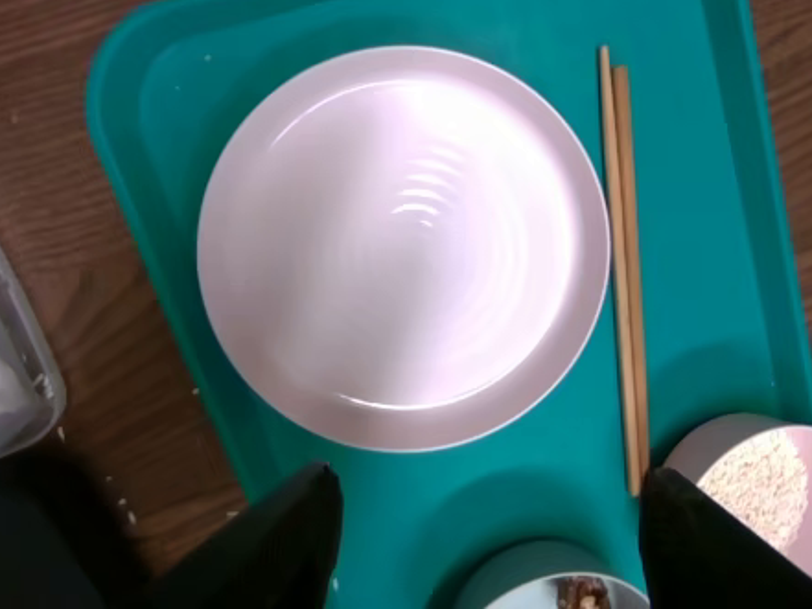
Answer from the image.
Operator: If you faced the camera, which of your ears, right or left, would be farther from the rice?
1: right
2: left
Robot: 1
Operator: For someone standing behind the camera and looking the same way, is the rice to their left or right?
1: left
2: right
Robot: 2
